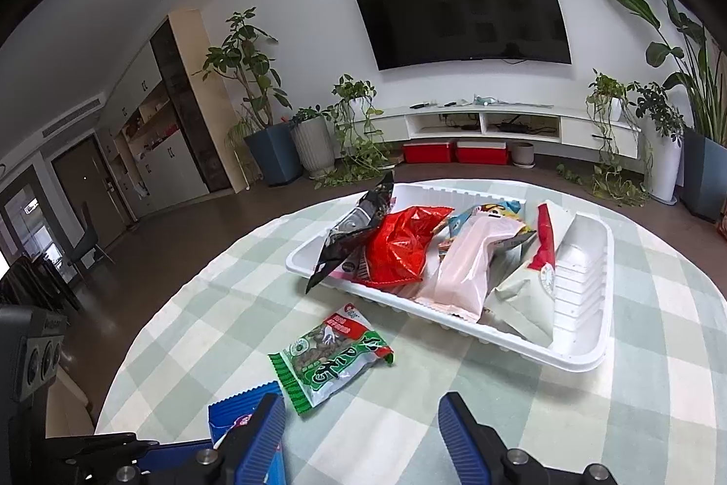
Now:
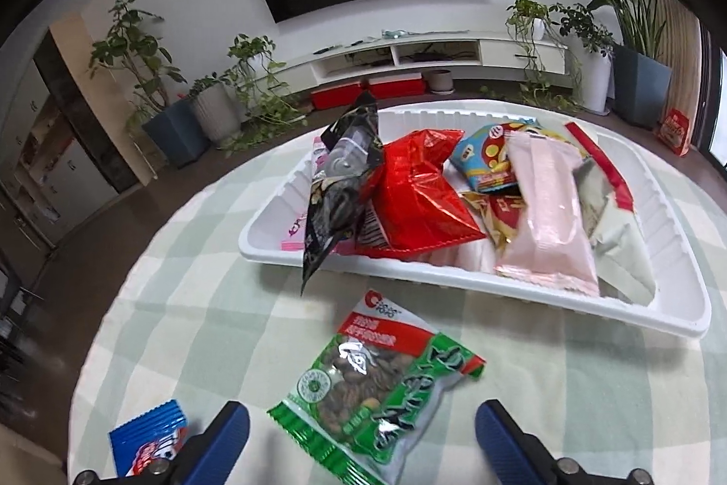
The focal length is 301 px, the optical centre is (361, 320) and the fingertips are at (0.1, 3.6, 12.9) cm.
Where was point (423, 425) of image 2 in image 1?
[346, 380]
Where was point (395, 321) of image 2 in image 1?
[353, 321]
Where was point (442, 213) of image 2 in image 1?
[399, 262]
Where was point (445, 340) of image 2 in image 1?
[374, 334]
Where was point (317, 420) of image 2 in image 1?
[292, 364]
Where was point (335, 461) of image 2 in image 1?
[291, 385]
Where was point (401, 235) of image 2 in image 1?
[376, 273]
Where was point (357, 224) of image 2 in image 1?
[357, 263]
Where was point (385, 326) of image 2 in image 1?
[347, 323]
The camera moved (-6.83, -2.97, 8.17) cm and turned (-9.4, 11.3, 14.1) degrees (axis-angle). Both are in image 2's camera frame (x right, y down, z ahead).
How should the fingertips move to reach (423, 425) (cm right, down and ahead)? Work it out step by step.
Same point in image 1: (346, 380)
Lens distortion: small
With the camera's turn undone = (346, 380) rotated by (9.4, -11.3, -14.1) degrees = (296, 340)
Parallax in x = 296 - 423 = -127 px
Pixels from centre = 296 - 361 = -65 px
Depth = (focal length × move right - pixels from centre × move ahead) / parallax = (301 × (-6.83) - (-65) × 8.17) / (-127) = (-2055.83 - (-531.05)) / (-127) = -1524.78 / (-127) = 12.0 cm
Right of the camera ≈ 2.6 cm
Down from the camera ≈ 4.4 cm
Offset = (right, down, depth) - fingertips = (2.6, 4.4, 12.0) - (0.1, 3.6, 12.9) = (2.5, 0.8, -0.9) cm
Between the fingers? maybe
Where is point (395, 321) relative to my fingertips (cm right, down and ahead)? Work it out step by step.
Same point in image 1: (353, 321)
Lens distortion: small
With the camera's turn undone = (353, 321) rotated by (9.4, -11.3, -14.1) degrees = (287, 280)
Parallax in x = 287 - 395 = -108 px
Pixels from centre = 287 - 361 = -74 px
Depth = (focal length × move right - pixels from centre × move ahead) / parallax = (301 × (-6.83) - (-74) × 8.17) / (-108) = (-2055.83 - (-604.58)) / (-108) = -1451.25 / (-108) = 13.4 cm
Right of the camera = (x - centre x) × depth / focal length = (395 - 361) × 13.4 / 301 = 1.5 cm
Down from the camera = (y - centre y) × depth / focal length = (321 - 320) × 13.4 / 301 = 0.0 cm
Offset = (right, down, depth) - fingertips = (1.5, 0.0, 13.4) - (0.1, 3.6, 12.9) = (1.4, -3.6, 0.5) cm
Between the fingers? no
